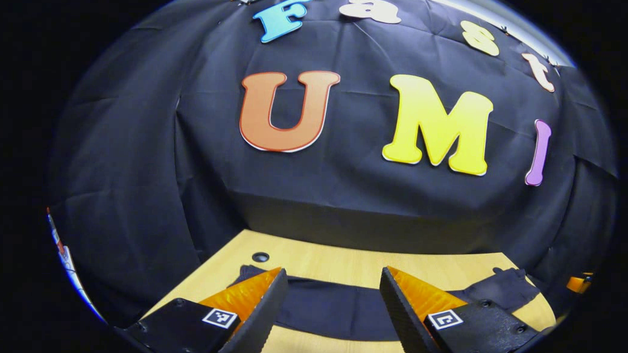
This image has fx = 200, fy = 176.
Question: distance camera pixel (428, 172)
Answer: Its depth is about 18.0 in.

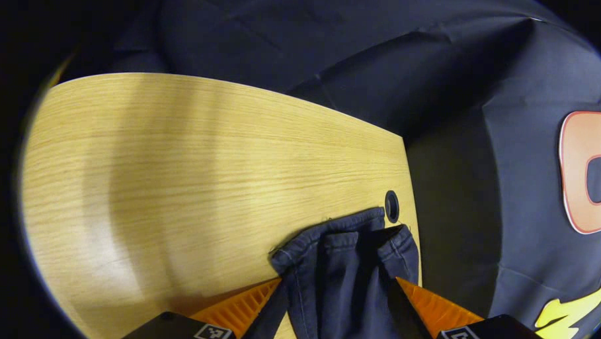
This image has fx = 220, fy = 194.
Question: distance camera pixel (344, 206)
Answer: Its depth is about 8.7 in.

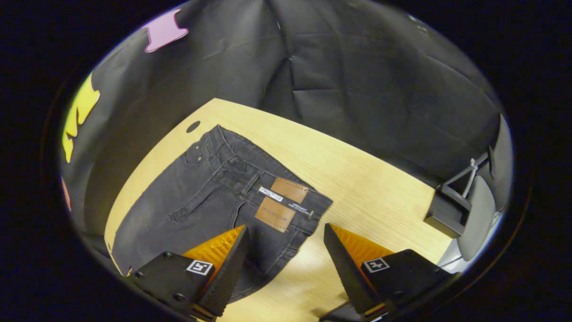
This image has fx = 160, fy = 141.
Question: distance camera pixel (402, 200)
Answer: Its depth is about 5.4 in.

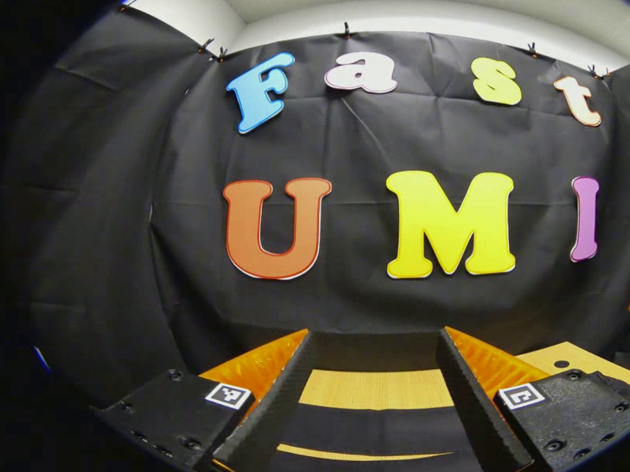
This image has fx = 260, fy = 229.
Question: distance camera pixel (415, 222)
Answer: Its depth is about 22.8 in.

